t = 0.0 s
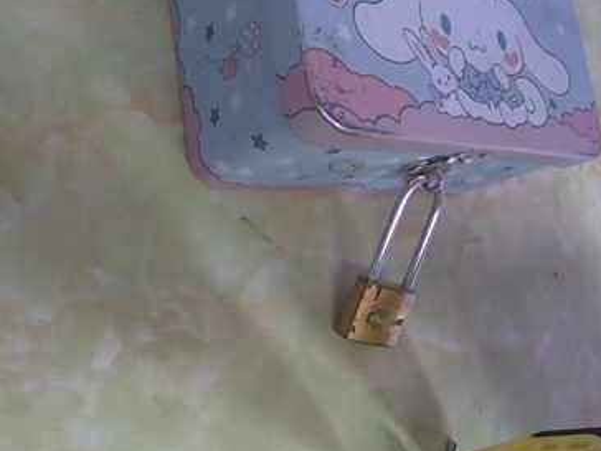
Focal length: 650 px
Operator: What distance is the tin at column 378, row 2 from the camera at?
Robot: 0.216 meters.
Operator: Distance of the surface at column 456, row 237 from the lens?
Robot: 0.337 meters.
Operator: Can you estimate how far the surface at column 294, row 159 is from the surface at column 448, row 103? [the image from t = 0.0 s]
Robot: 0.057 meters.
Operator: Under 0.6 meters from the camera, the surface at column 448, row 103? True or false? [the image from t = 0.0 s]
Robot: True.
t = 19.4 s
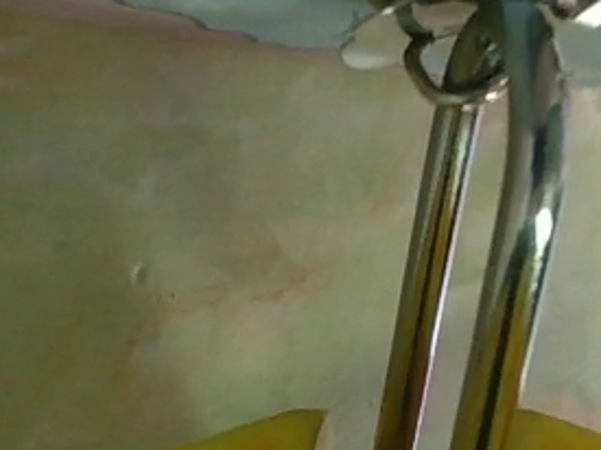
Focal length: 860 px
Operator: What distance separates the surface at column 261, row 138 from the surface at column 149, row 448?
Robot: 0.041 meters.
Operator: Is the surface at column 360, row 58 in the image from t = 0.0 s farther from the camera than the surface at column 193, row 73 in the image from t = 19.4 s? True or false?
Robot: True.
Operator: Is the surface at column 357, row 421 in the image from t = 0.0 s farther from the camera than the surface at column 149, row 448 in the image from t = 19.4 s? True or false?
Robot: True.
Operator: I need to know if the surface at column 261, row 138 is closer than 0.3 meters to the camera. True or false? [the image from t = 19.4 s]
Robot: True.
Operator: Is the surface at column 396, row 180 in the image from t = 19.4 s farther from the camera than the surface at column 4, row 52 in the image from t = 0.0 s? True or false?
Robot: False.
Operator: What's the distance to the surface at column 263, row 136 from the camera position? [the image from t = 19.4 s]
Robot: 0.117 meters.
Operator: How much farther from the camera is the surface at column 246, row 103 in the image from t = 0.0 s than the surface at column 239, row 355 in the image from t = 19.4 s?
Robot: 0.095 meters.
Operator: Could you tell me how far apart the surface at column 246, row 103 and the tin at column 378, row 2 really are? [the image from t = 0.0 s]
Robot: 0.055 meters.
